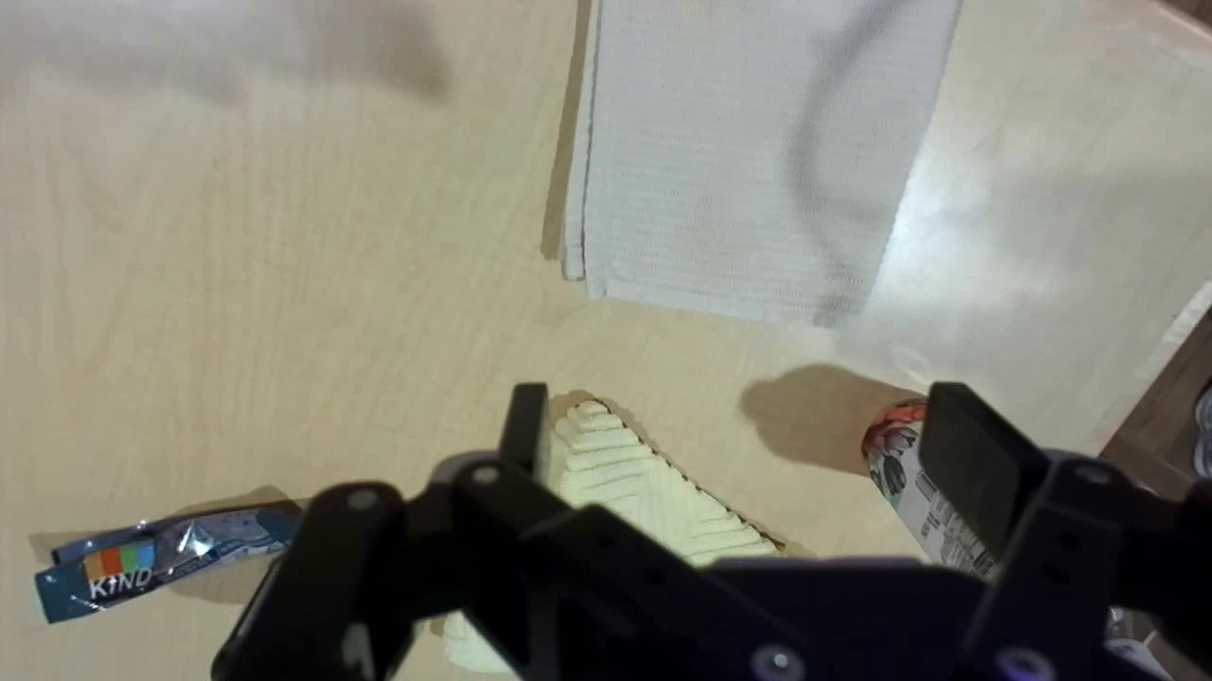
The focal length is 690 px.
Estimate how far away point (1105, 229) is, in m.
0.40
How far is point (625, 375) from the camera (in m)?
0.42
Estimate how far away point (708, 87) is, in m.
0.36
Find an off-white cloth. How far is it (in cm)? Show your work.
Pixel: (749, 160)
Edges: (579, 118), (910, 168)
Span in pixels = sqrt((910 - 579)**2 + (168 - 118)**2) = 335 px
True span ~ 18.2 cm
Depth = focal length * true span / span in pixels = 690 * 18.2 / 335 = 37.5 cm
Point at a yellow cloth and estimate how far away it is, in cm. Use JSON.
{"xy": [652, 488], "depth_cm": 43.3}
